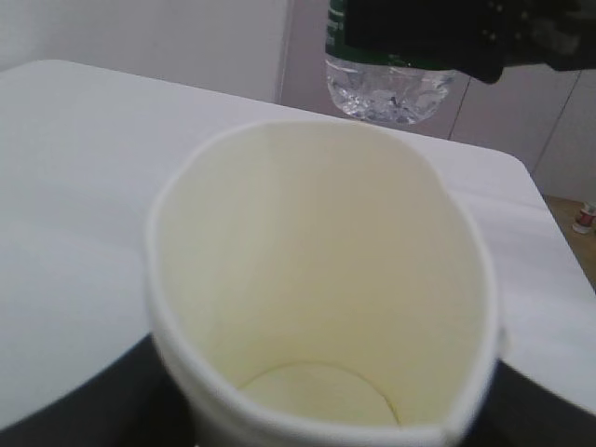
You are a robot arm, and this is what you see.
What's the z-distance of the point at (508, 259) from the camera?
0.344 meters
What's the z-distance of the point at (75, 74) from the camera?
0.539 meters
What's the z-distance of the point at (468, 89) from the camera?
1.838 meters
